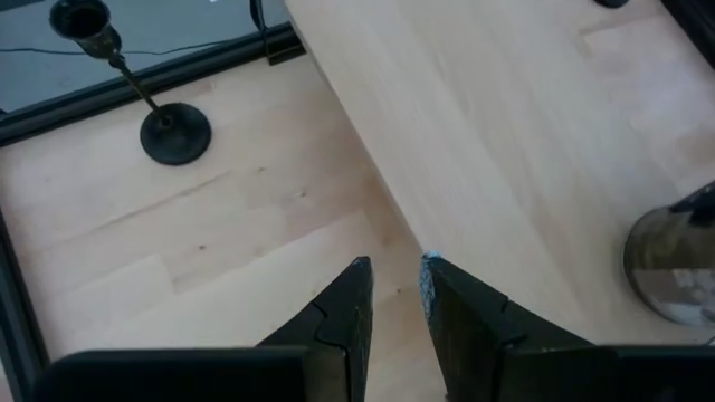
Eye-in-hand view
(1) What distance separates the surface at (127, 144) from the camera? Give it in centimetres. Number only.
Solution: 36.5
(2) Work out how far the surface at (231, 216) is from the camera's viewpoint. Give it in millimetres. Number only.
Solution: 361
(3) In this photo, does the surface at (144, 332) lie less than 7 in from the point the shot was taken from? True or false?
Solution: False
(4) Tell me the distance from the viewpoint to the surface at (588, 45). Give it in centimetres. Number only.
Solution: 47.6
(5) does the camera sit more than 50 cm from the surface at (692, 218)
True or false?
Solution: False
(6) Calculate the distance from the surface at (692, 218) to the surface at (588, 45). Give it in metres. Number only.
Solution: 0.379
